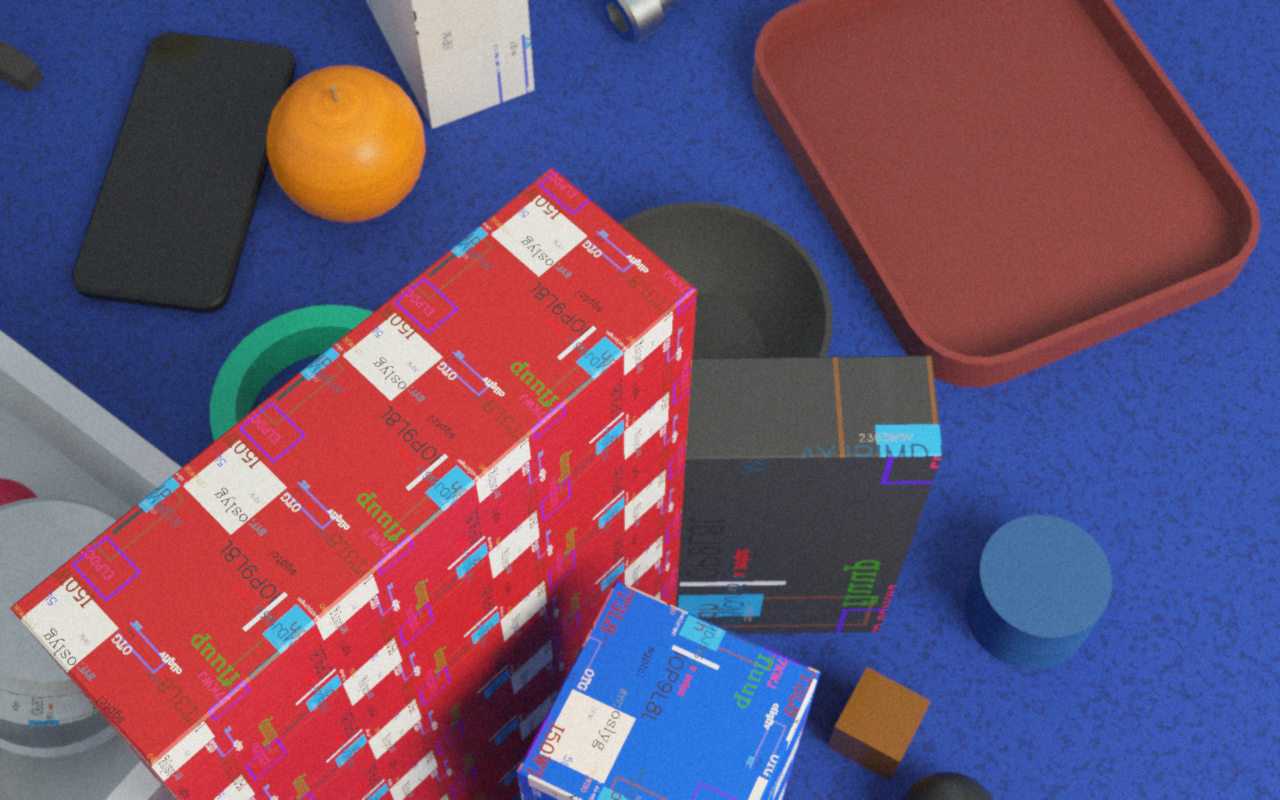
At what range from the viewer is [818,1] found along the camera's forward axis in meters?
0.885

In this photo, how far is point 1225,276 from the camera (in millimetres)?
821

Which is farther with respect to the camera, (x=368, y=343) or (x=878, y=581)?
(x=878, y=581)

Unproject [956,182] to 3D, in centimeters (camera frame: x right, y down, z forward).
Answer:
(15.1, -10.4, 86.0)

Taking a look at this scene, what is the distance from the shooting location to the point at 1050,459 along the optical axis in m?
0.796

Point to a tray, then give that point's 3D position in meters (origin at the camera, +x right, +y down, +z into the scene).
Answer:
[1003, 173], at (0.174, -0.109, 0.862)

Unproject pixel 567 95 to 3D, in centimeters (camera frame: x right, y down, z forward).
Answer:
(-3.6, -15.0, 88.6)

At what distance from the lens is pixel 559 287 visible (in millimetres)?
496

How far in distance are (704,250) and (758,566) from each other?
189 mm

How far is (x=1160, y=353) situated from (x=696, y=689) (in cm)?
37.2

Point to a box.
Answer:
(803,489)

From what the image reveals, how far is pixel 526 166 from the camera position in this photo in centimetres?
86.6

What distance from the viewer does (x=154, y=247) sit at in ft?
2.736

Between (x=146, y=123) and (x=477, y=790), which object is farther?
(x=146, y=123)

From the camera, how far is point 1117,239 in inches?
33.29

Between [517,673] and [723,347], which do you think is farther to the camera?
[723,347]

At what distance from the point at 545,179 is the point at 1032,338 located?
1.222ft

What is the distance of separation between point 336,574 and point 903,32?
21.31 inches

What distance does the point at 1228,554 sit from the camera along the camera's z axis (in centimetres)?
77.6
